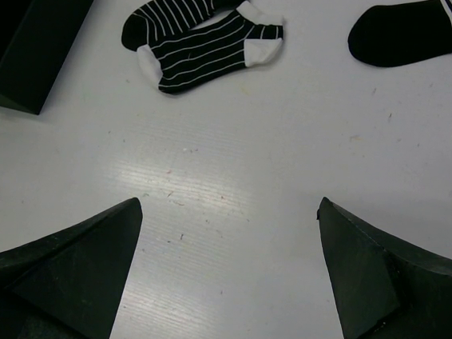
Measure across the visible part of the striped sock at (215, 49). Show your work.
Physical size ~ 18.8 cm
Opposite edges: (148, 79), (282, 20)
Apparent size = sqrt((282 - 148)**2 + (79 - 20)**2) = 146 px
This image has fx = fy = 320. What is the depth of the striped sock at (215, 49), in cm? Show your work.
Distance from the camera = focal length * physical size / apparent size = 320 * 18.8 / 146 = 41.2 cm
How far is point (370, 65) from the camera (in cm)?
37.4
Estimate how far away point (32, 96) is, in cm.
41.8
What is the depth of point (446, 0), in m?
0.376
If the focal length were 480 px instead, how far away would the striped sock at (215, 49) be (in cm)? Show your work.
Distance from the camera = focal length * physical size / apparent size = 480 * 18.8 / 146 = 61.8 cm
